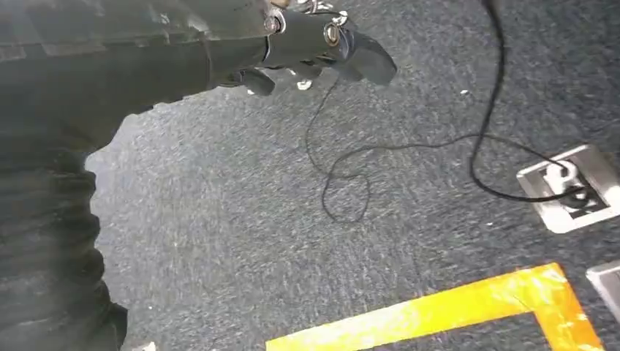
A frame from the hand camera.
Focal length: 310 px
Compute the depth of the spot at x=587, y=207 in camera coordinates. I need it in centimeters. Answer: 46.7 cm
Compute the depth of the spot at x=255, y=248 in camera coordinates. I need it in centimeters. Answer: 80.7 cm
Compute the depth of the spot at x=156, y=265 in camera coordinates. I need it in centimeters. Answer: 101.9 cm
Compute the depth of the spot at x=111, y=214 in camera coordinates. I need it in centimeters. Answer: 124.7 cm
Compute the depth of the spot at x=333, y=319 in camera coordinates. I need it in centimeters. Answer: 63.7 cm
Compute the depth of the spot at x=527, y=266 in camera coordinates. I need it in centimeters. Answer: 48.8 cm
